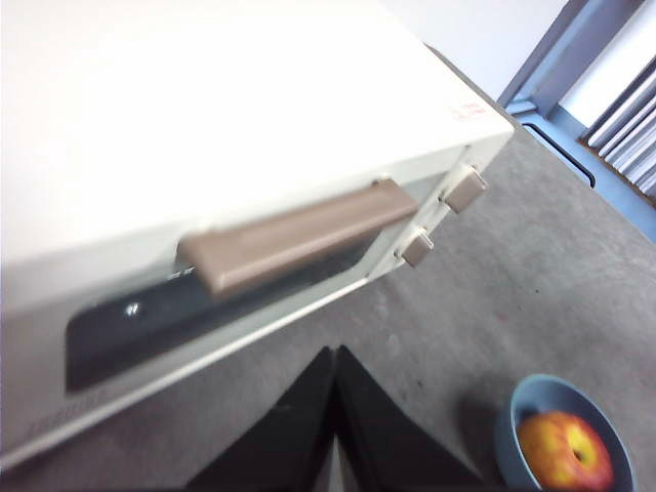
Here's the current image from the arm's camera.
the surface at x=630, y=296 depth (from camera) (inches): 27.1
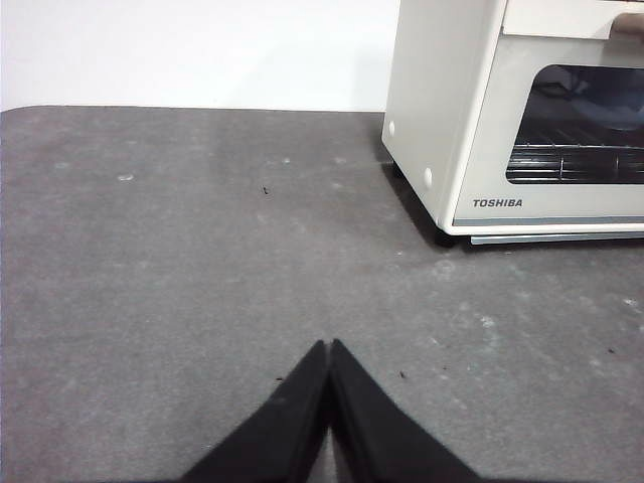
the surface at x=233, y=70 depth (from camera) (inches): 26.5
